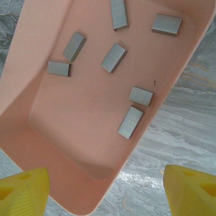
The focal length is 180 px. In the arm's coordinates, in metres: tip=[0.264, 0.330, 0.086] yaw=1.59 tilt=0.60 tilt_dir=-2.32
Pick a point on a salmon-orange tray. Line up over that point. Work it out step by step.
Salmon-orange tray: at (72, 148)
Where the gripper would land: (140, 145)
Error right in the image ≈ -0.071 m
Error up in the image ≈ -0.010 m
Image right, in the arm's axes = (cos(yaw), sin(yaw)) = (cos(1.59), sin(1.59)) = (-0.019, 1.000)
Image up, in the arm's axes = (-sin(yaw), cos(yaw)) = (-1.000, -0.019)
Move = error right × image right + error up × image up = -0.071 × (-0.019, 1.000) + (-0.010) × (-1.000, -0.019) = (0.011, -0.071) m
Target = tip + move = (0.264, 0.330) + (0.011, -0.071) = (0.275, 0.259) m
Distance to move = √(0.011² + (-0.071)²) = 0.072 m
Lined up before moving (within 0.02 m)? 0.072 ≥ 0.02, so no
